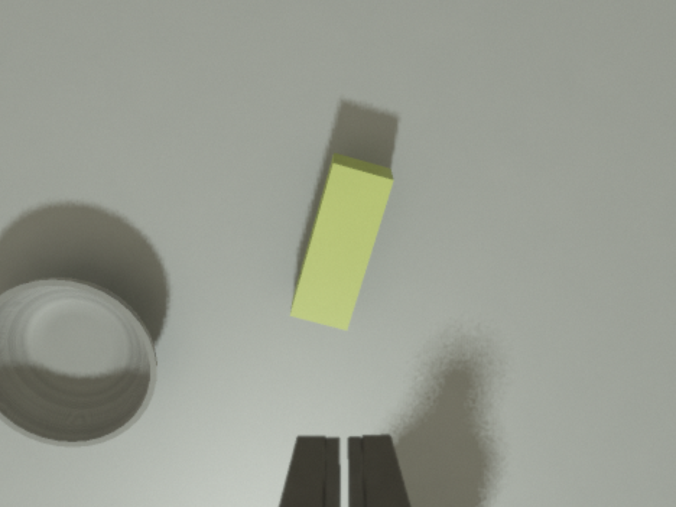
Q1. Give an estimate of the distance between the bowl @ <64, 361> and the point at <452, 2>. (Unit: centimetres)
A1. 25.8 cm

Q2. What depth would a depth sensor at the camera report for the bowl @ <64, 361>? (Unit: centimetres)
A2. 41.5 cm

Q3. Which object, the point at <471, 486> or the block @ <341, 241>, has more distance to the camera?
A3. the point at <471, 486>

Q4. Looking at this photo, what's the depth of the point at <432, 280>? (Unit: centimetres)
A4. 40.4 cm

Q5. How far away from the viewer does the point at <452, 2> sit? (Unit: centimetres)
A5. 36.2 cm

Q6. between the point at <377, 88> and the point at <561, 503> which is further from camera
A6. the point at <561, 503>

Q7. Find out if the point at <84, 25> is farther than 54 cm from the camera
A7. no

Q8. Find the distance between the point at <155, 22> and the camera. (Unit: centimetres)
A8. 36.6 cm

